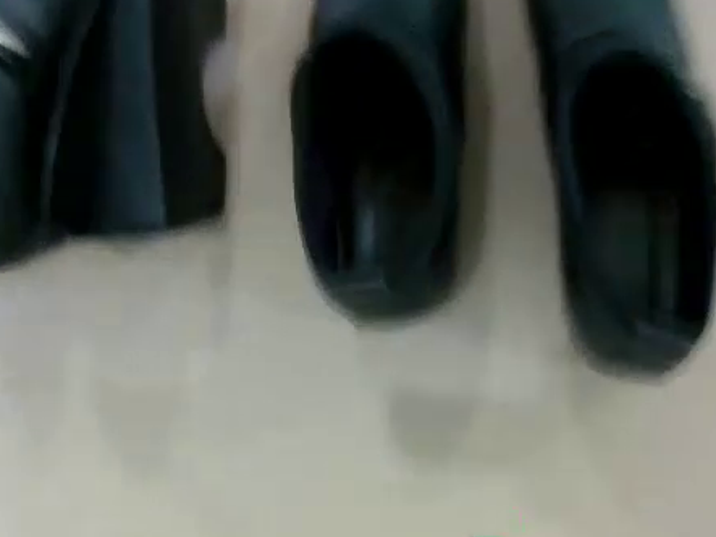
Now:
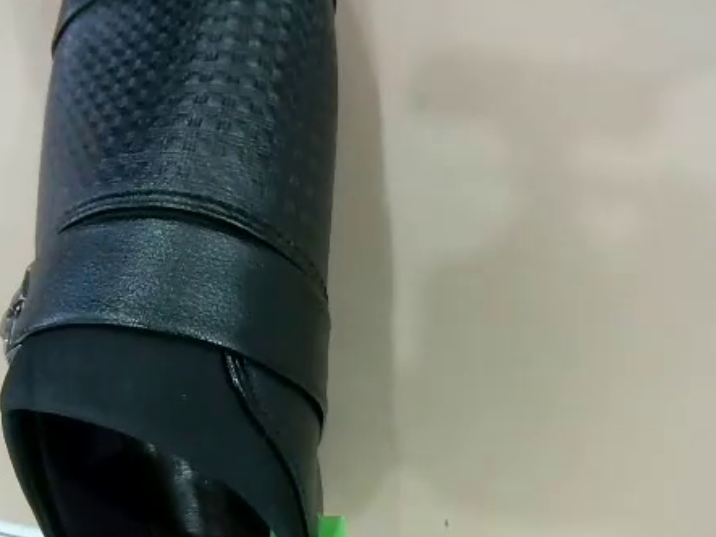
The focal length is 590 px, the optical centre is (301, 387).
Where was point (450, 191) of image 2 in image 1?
out of view
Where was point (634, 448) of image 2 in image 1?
out of view
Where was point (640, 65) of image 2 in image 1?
[406, 492]
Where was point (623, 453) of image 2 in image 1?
out of view
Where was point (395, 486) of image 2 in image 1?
out of view
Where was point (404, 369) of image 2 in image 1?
out of view
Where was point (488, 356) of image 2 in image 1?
out of view
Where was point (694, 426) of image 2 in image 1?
out of view
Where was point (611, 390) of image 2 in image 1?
out of view
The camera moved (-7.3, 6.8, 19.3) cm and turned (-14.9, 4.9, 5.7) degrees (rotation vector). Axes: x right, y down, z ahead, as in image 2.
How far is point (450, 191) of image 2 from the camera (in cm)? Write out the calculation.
Match in image 1: out of view, so can't triangulate
Estimated depth ≈ 17.7 cm
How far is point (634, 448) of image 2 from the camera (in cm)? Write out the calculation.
Match in image 1: out of view, so can't triangulate
Estimated depth ≈ 19.2 cm
